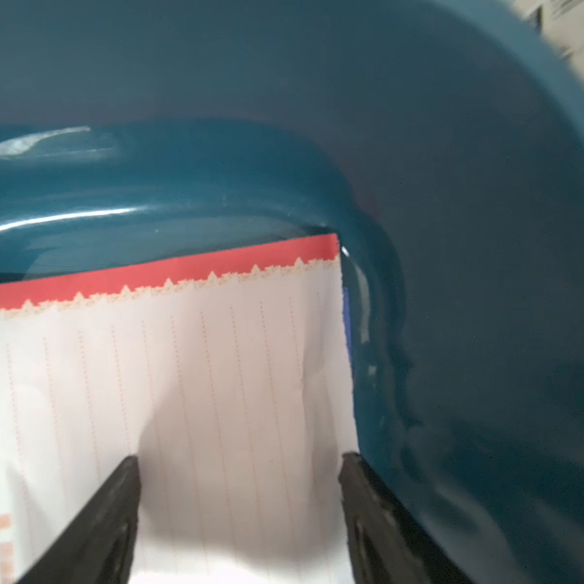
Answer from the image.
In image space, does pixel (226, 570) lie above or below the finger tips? below
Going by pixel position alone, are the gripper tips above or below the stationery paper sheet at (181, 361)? below
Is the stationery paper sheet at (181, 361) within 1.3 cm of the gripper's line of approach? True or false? false
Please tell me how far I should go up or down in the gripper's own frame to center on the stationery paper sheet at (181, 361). 2.3 cm up
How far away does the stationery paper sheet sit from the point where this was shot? about 10.1 cm
